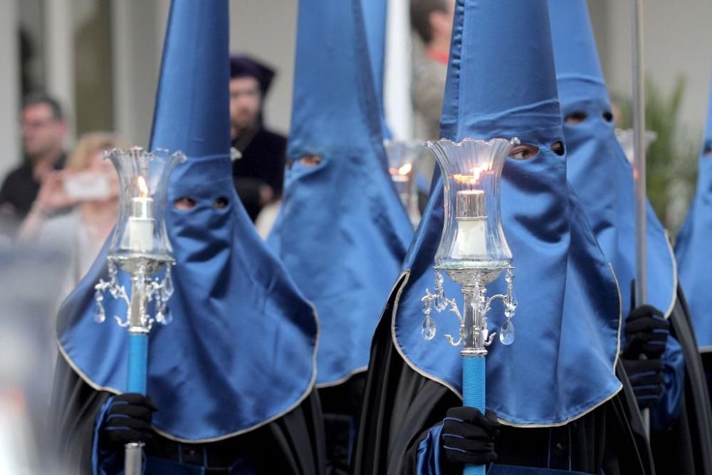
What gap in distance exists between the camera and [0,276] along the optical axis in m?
5.01

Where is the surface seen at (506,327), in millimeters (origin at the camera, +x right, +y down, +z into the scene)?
(420, 250, 6907)

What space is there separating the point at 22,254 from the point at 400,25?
11.9 metres

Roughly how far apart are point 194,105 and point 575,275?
6.33 feet

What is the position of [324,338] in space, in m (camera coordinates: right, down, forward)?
(-0.12, 0.39, 9.63)

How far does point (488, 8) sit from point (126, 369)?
6.26 ft

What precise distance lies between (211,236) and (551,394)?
6.06ft

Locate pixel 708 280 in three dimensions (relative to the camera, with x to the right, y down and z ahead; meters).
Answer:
(1.38, 0.17, 9.69)

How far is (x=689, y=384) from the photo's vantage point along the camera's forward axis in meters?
9.25

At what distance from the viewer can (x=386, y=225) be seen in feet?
32.2

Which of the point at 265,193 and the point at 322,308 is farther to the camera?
the point at 265,193

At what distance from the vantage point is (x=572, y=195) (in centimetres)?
747

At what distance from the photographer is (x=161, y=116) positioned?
8.82m

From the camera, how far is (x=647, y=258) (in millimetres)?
9490

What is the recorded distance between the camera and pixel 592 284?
24.8 ft

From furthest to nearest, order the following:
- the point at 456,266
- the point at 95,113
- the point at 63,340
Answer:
the point at 95,113 > the point at 63,340 > the point at 456,266

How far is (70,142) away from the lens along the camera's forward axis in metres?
17.5

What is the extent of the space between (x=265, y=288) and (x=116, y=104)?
10.3 m

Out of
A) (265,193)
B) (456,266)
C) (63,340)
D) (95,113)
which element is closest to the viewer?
(456,266)

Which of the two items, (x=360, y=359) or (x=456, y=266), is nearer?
(x=456, y=266)

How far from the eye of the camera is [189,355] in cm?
854

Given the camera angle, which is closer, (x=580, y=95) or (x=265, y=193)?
(x=580, y=95)

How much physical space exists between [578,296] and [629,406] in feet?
1.51
